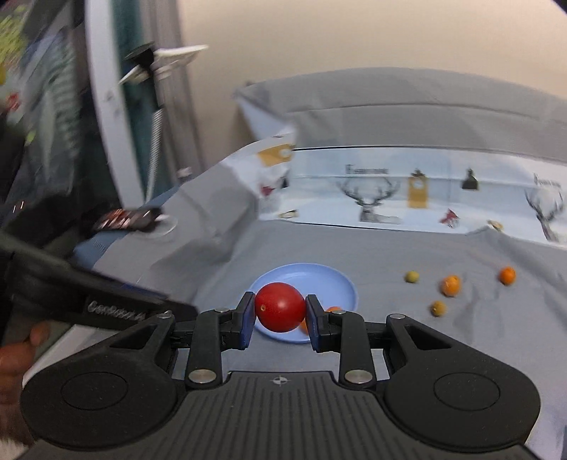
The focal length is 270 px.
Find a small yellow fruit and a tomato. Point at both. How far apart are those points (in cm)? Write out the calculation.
Small yellow fruit: pixel (412, 277), depth: about 46.7 cm
Tomato: pixel (278, 305), depth: about 12.5 cm
Offset in the image plane: about 25.6 cm
Depth offset = 46.7 - 12.5 = 34.2 cm
Total distance = sqrt(offset in the image plane^2 + depth offset^2) = sqrt(25.6^2 + 34.2^2) = 42.7 cm
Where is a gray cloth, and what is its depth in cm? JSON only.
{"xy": [382, 106], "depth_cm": 64.9}
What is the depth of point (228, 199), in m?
0.62
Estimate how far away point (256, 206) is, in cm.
73.1
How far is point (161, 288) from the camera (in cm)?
39.1
